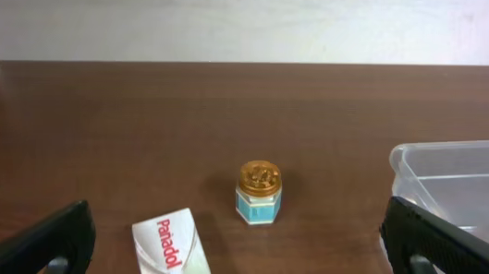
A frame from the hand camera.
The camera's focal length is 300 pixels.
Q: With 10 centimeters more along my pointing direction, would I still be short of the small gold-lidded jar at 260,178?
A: Yep.
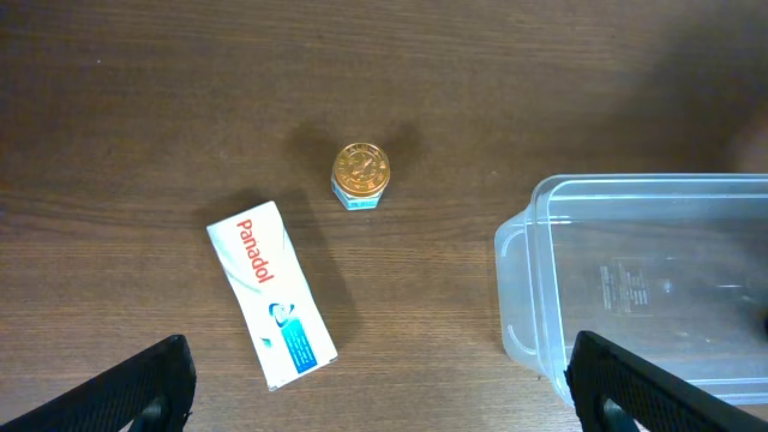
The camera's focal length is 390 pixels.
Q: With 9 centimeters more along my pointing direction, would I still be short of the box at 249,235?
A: Yep.
